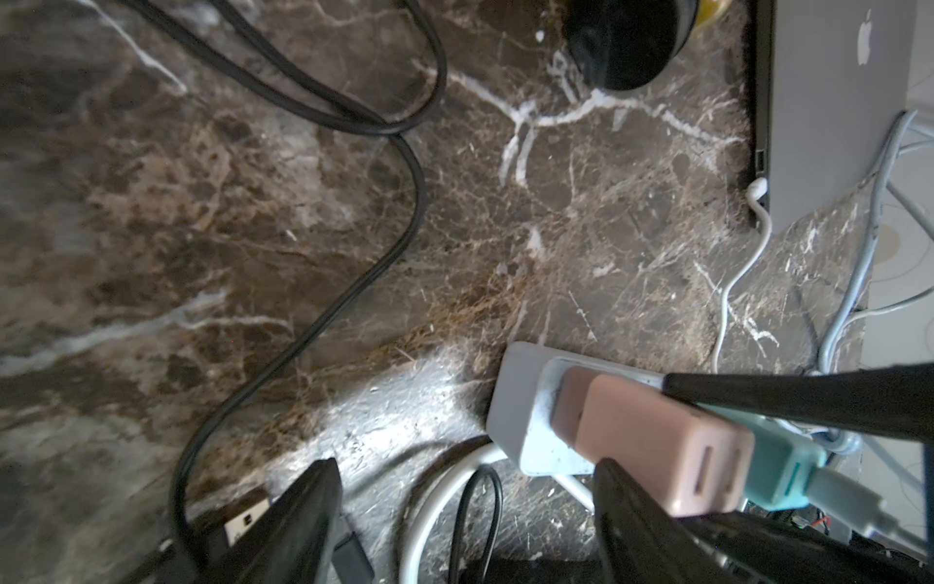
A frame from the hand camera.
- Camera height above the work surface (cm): 11.2
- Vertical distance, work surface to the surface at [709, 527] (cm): 7.4
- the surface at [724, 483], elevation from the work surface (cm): 7.4
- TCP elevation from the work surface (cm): 3.6
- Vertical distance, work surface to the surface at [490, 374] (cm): 0.0
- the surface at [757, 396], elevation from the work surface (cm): 7.6
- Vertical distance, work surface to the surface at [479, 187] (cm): 0.0
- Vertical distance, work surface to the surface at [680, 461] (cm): 7.1
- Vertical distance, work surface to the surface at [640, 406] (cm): 5.8
